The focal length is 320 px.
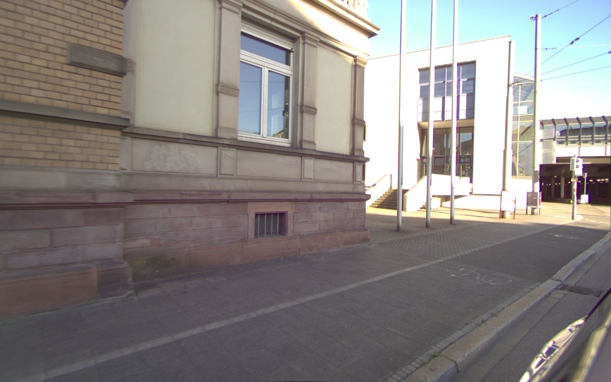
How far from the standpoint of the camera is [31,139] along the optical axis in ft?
10.7

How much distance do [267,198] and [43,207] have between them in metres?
3.19

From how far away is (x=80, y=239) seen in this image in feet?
11.5

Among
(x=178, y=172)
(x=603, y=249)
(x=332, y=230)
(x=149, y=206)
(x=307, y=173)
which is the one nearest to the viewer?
(x=149, y=206)

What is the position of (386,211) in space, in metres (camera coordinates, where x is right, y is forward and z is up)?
(4.40, 16.26, -1.21)

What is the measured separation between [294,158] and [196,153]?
1.99 meters

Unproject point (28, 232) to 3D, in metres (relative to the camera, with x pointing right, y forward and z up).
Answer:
(-2.79, 3.22, -0.44)

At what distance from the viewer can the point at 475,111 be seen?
22403 millimetres

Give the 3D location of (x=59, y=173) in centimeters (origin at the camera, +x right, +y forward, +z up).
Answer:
(-259, 339, 14)

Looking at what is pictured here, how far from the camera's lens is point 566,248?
7.84 meters

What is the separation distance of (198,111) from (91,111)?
5.55ft

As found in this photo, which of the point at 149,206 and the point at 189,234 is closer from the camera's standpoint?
the point at 149,206

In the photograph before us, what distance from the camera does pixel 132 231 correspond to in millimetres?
4327

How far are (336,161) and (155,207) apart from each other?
12.9 ft

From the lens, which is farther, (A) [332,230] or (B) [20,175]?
(A) [332,230]

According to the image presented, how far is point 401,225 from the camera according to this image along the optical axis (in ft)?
36.5

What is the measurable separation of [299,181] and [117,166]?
10.4 feet

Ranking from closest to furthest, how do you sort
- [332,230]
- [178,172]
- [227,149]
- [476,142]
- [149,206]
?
1. [149,206]
2. [178,172]
3. [227,149]
4. [332,230]
5. [476,142]

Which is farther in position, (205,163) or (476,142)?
(476,142)

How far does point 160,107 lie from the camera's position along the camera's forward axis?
469cm

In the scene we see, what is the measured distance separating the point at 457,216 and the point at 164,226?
1313cm

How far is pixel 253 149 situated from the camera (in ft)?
18.6

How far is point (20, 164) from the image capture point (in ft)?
10.5
